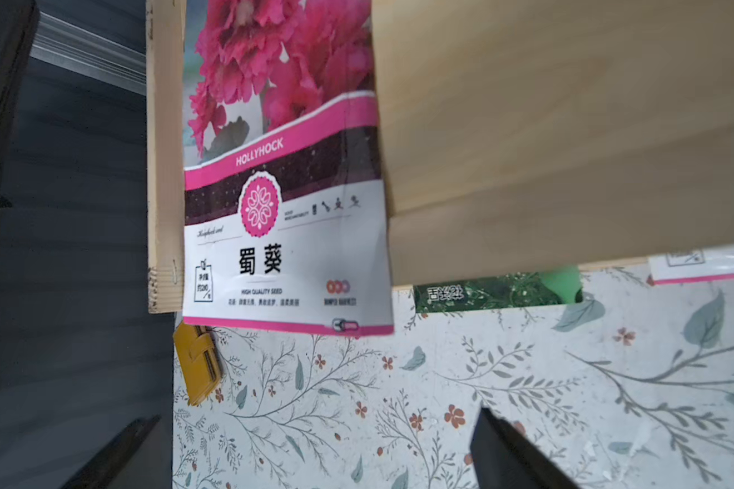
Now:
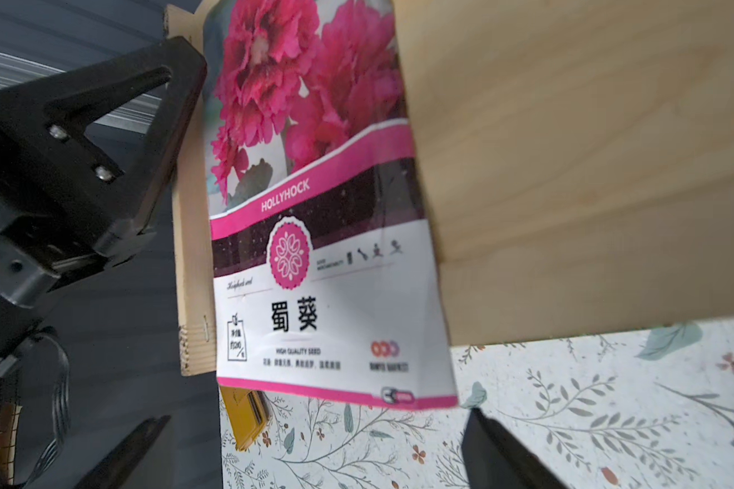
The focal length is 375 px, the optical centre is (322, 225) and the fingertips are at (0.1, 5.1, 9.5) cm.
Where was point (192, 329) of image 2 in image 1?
[162, 271]
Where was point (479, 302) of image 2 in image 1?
[419, 249]
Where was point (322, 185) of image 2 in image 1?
[295, 144]
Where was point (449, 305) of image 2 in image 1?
[394, 251]
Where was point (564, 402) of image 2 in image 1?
[489, 365]
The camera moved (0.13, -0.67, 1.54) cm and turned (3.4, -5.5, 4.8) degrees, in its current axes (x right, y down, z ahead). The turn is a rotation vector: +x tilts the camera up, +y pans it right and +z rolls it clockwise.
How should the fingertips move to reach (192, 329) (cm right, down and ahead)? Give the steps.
In image 1: (162, 271)
Lens distortion: small, but non-square pixels can throw off triangulation
Depth ≈ 16.5 cm
Right of the camera ≈ -5.7 cm
Down from the camera ≈ 4.3 cm
Offset = (right, down, depth) − fingertips = (-5.7, 4.3, 16.5) − (0.1, 5.1, 9.5) = (-5.8, -0.8, 7.0) cm
Would closing now pinch that exact spot? no
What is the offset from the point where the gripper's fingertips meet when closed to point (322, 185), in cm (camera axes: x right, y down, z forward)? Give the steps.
In image 1: (295, 144)
Lens distortion: small, but non-square pixels can throw off triangulation
Depth ≈ 12.3 cm
Right of the camera = (x − centre x) × depth ÷ focal length = (322 − 322) × 12.3 ÷ 375 = 0.0 cm
Down from the camera = (y − centre y) × depth ÷ focal length = (185 − 225) × 12.3 ÷ 375 = -1.3 cm
Offset = (right, down, depth) − fingertips = (0.0, -1.3, 12.3) − (0.1, 5.1, 9.5) = (-0.1, -6.4, 2.8) cm
Would closing now pinch that exact spot? no
